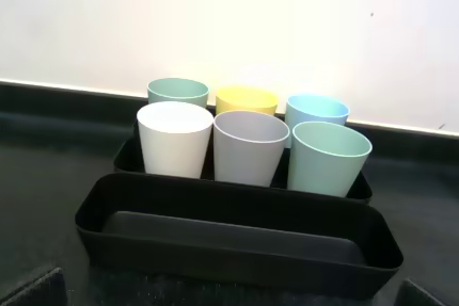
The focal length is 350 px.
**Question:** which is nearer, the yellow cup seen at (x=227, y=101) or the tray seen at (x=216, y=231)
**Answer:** The tray

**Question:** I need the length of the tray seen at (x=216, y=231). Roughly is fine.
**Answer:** 266 millimetres

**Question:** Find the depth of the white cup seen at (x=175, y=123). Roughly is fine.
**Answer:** 381 millimetres

